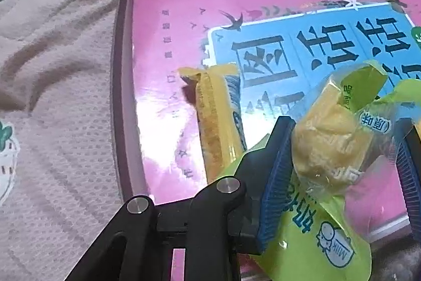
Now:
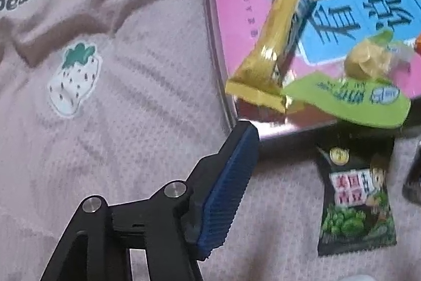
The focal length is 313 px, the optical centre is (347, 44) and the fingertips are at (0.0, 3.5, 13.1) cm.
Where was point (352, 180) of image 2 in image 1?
out of view
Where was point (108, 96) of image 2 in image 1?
[24, 203]
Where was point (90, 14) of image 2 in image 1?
[3, 90]
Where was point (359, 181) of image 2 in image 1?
out of view
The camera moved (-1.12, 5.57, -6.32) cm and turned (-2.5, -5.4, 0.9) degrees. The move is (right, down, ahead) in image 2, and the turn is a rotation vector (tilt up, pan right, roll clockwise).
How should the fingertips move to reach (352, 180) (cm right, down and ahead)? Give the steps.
In image 1: out of view, so can't triangulate
Estimated depth ~ 16.7 cm
Right of the camera ~ 0.3 cm
Down from the camera ~ 7.7 cm
Offset = (right, down, depth) - fingertips = (0.3, 7.7, 16.7) - (0.0, 3.5, 13.1) = (0.3, 4.2, 3.6) cm
Would the fingertips close on that exact spot? no
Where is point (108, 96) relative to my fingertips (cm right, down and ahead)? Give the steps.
In image 1: (24, 203)
Lens distortion: too large to triangulate
Estimated depth ~ 17.4 cm
Right of the camera ~ -17.2 cm
Down from the camera ~ 3.7 cm
Offset = (right, down, depth) - fingertips = (-17.2, 3.7, 17.4) - (0.0, 3.5, 13.1) = (-17.2, 0.2, 4.3) cm
Would the fingertips close on that exact spot? no
